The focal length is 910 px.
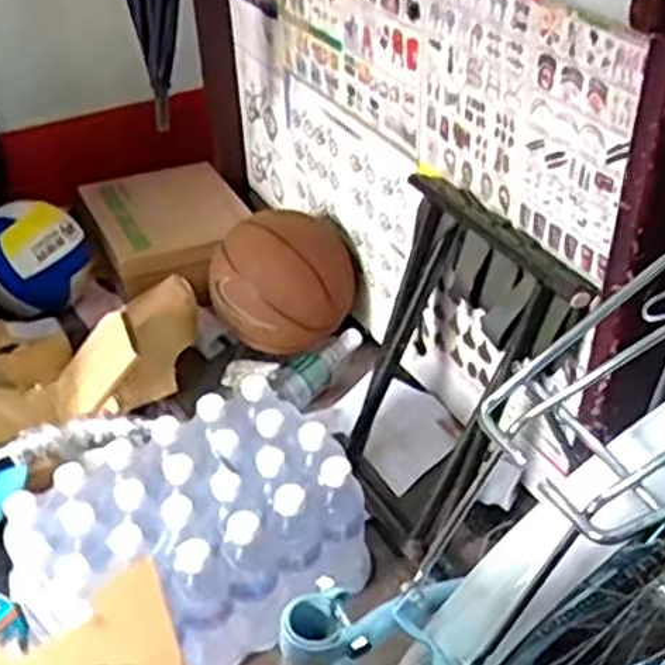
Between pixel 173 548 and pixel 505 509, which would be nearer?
pixel 173 548

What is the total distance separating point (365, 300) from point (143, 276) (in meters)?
0.384

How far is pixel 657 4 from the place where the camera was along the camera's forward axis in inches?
24.93

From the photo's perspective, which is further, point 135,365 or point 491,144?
point 135,365

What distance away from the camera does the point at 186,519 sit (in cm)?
99.8

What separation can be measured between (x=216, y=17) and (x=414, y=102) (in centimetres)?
59.0

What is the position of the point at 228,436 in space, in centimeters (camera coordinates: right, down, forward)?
(-12.2, 12.3, 106.8)

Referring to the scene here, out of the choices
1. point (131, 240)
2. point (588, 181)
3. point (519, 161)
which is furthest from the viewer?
point (131, 240)

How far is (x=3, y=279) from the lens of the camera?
1559mm

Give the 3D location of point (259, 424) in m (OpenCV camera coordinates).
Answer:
(-0.089, 0.114, 1.109)

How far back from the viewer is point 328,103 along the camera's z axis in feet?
4.682

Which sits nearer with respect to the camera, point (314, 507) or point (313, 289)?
point (314, 507)

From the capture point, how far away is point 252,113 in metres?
1.709

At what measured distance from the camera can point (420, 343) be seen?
4.305ft

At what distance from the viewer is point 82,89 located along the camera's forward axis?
1805mm

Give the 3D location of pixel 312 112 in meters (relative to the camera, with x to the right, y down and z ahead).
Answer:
(-0.032, -0.351, 1.489)

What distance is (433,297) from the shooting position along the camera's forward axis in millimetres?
1347

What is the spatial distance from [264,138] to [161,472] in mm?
822

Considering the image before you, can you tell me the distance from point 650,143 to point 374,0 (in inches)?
21.59

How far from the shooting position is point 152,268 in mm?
1551

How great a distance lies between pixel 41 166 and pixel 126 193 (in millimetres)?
276

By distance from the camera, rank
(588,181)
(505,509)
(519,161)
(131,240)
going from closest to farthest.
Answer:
(588,181)
(519,161)
(505,509)
(131,240)

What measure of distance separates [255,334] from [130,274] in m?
0.268
